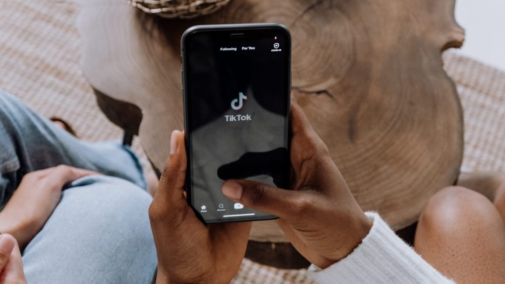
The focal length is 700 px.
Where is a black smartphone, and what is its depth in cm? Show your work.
Position in the image: (235, 113)
Endpoints: (228, 221), (241, 25)
Apparent size = sqrt((241 - 228)^2 + (221 - 25)^2) = 196 px
Actual size ≈ 14.1 cm
Distance = focal length * actual size / apparent size = 700 * 14.1 / 196 = 50.4 cm
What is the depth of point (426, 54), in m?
0.68
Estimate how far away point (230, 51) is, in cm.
49.1
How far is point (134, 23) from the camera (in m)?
0.68
